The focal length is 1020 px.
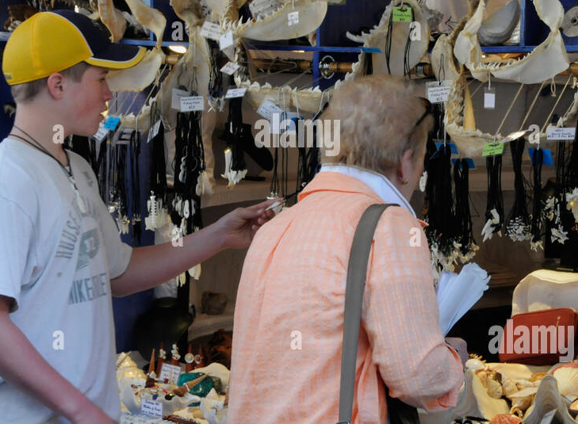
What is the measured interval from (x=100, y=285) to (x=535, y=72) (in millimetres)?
1874

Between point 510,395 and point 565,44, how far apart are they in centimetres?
171

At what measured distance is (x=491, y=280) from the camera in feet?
27.0

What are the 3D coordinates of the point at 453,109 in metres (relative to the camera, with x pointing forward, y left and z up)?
(3.93, -0.64, 0.40)

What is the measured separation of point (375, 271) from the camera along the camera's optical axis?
81.9 inches

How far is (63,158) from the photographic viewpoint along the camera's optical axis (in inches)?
103

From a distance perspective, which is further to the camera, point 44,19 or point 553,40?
point 553,40

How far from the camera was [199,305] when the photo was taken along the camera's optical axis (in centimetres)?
708

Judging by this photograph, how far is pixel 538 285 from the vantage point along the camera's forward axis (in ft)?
20.6

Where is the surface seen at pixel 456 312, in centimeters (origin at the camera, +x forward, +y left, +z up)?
(238, -39, -23)

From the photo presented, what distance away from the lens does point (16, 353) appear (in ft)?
7.45

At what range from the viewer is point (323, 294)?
2113mm

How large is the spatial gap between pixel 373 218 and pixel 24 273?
0.85 m

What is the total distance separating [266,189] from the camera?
676 centimetres

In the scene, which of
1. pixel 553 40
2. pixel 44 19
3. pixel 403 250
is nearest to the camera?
pixel 403 250

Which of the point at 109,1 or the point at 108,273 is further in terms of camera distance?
the point at 109,1

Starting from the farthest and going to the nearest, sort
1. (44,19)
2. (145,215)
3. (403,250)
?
(145,215), (44,19), (403,250)

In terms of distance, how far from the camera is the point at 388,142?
2.22m

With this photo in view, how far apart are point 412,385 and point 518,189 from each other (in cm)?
271

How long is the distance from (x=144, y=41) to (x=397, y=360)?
291cm

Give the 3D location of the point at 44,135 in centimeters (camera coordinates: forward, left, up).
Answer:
(254, 61, 19)

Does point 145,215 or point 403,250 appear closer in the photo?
point 403,250

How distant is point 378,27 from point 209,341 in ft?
9.48
